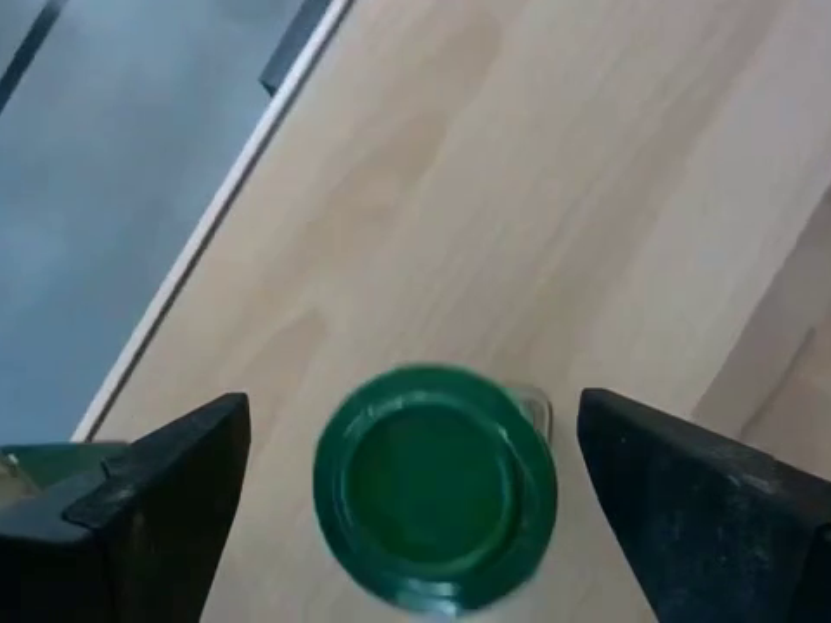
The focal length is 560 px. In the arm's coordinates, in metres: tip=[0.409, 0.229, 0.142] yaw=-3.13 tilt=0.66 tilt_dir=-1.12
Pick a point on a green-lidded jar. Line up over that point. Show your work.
Green-lidded jar: at (435, 485)
Going straight down, the gripper lands at: (409, 413)
Gap right in the picture ≈ 0.006 m
Gap up in the picture ≈ -0.013 m
Picture right, in the arm's axes = (cos(yaw), sin(yaw)) = (cos(-3.13), sin(-3.13)) = (-1.000, -0.012)
Picture up, in the arm's axes = (-sin(yaw), cos(yaw)) = (0.012, -1.000)
Move = gap right × picture right + gap up × picture up = 0.006 × (-1.000, -0.012) + (-0.013) × (0.012, -1.000) = (-0.006, 0.013) m
Goal = tip + move = (0.409, 0.229) + (-0.006, 0.013) = (0.403, 0.242) m
Distance to move = √((-0.006)² + 0.013²) = 0.014 m
Lined up to begin with (within 0.02 m)? 0.014 < 0.02, so yes
